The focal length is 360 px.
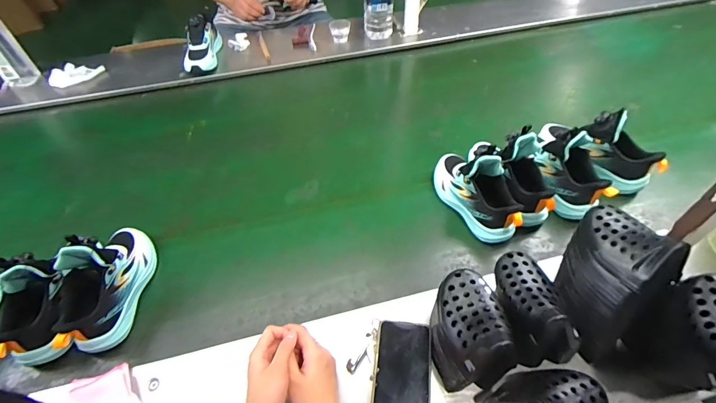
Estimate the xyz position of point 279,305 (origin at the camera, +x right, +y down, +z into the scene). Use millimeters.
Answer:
(-130, 172, 598)

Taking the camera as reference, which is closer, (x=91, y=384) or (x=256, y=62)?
(x=91, y=384)

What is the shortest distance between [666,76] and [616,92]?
17.2cm

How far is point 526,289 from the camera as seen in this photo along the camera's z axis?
17.99 inches

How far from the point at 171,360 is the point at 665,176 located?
95.8 centimetres

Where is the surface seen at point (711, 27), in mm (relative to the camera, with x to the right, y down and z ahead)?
(1079, -530, 1104)

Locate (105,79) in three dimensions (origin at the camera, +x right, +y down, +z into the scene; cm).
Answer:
(-70.3, -33.8, 100.5)

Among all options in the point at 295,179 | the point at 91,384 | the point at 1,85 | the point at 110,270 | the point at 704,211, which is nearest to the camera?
the point at 704,211

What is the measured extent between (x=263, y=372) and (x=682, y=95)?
44.86 inches

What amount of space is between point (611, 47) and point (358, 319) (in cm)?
114.0

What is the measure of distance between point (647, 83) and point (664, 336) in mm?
785

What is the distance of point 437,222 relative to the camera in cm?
70.3

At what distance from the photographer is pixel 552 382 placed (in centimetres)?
43.7

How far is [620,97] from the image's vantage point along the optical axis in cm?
91.7

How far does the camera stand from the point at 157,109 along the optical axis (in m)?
0.944

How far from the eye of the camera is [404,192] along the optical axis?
758 millimetres

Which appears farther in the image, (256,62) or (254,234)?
(256,62)

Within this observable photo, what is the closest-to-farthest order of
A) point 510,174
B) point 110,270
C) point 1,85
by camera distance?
point 110,270
point 510,174
point 1,85

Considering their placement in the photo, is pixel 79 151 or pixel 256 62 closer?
pixel 79 151

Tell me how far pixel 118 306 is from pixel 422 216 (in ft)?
1.743

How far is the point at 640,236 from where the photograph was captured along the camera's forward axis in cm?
43.6

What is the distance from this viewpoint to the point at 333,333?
1.747 feet

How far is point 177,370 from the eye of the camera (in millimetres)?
516
